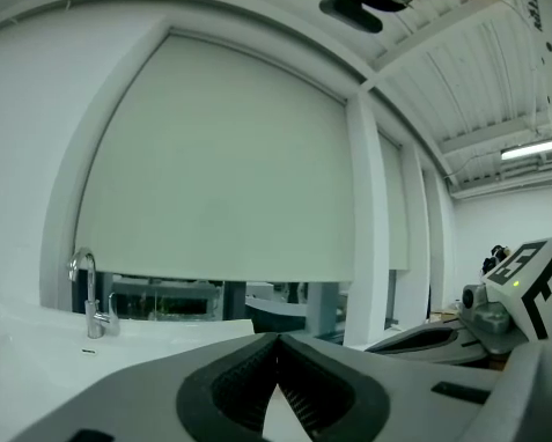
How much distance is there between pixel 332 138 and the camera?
49.66 inches

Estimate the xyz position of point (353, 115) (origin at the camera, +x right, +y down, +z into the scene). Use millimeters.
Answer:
(667, -944, 1386)

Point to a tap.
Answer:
(87, 297)

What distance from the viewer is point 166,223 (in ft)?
2.195

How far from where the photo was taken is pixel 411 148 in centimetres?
180.8

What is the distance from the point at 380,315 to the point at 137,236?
4.750 ft

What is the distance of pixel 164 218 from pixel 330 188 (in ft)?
3.192

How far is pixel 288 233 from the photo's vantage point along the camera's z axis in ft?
3.060

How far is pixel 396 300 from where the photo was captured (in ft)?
5.256

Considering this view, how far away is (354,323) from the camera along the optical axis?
990 millimetres

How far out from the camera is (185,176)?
742 millimetres

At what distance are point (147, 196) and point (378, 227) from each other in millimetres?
1325

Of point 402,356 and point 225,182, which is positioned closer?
point 402,356

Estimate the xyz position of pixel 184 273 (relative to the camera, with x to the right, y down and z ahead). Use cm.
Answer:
(-39.0, 21.5, 66.6)

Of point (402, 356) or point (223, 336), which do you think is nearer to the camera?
point (402, 356)

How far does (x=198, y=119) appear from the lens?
0.814 meters

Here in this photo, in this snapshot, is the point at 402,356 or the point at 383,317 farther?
the point at 383,317

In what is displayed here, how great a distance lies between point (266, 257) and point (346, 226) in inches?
24.80
